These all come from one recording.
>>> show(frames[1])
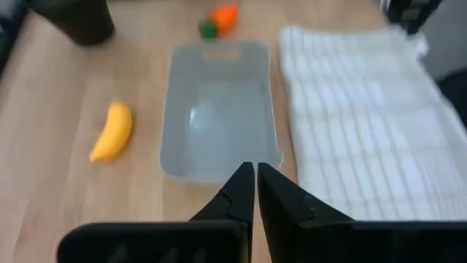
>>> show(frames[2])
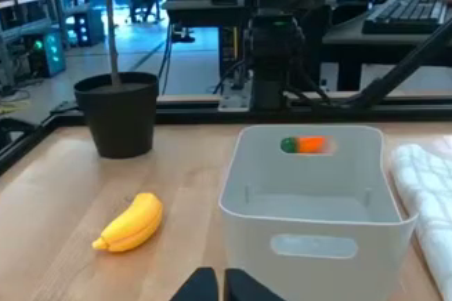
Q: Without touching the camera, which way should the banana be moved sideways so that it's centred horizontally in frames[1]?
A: Right.
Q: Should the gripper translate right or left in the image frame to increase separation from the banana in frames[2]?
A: Right.
